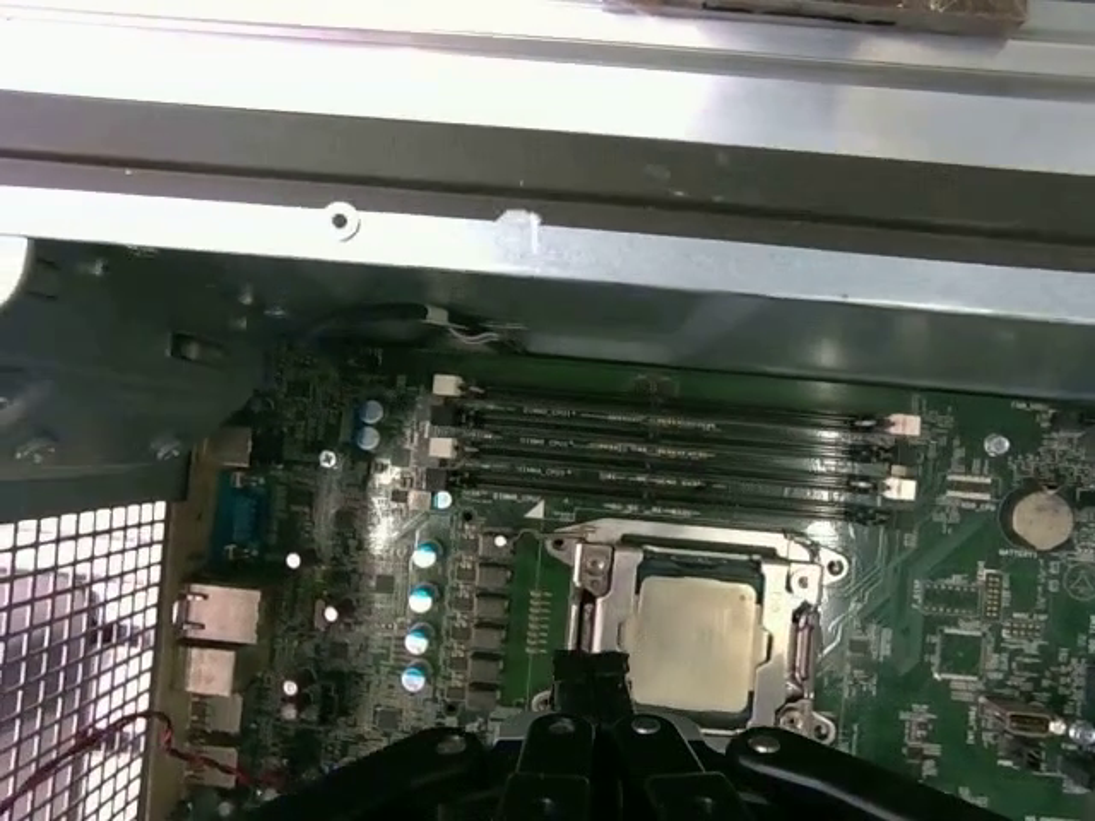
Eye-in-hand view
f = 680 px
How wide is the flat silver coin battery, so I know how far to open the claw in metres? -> Looks like 0.023 meters.
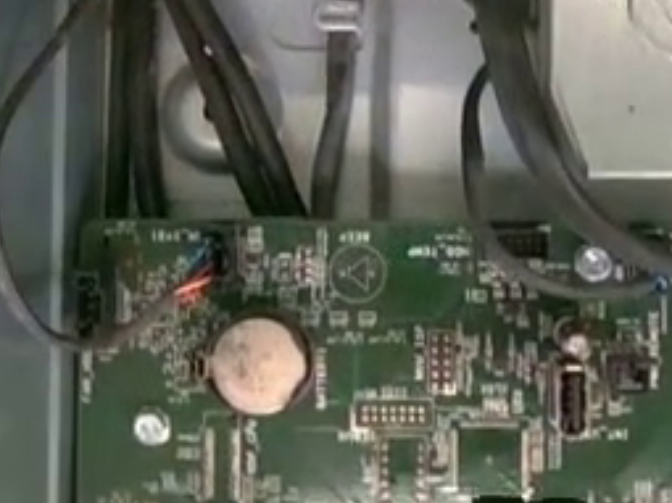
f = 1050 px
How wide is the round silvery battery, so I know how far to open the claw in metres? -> Looks like 0.021 meters.
